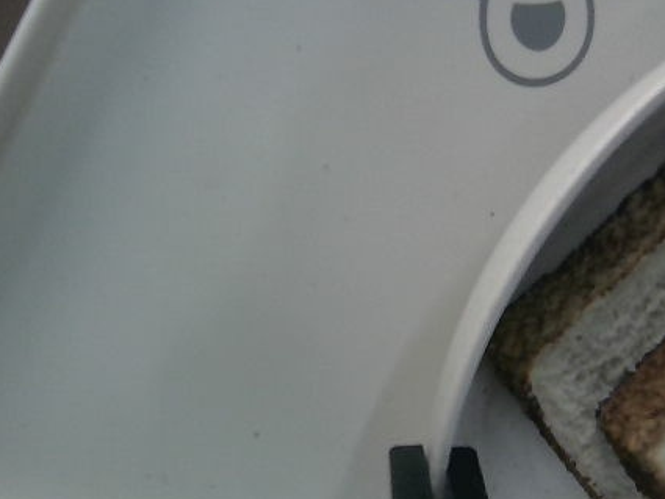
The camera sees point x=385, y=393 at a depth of 19.3 cm.
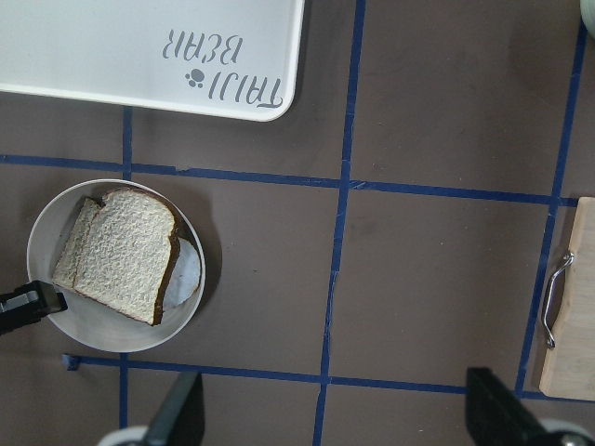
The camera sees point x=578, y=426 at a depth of 52.6 cm.
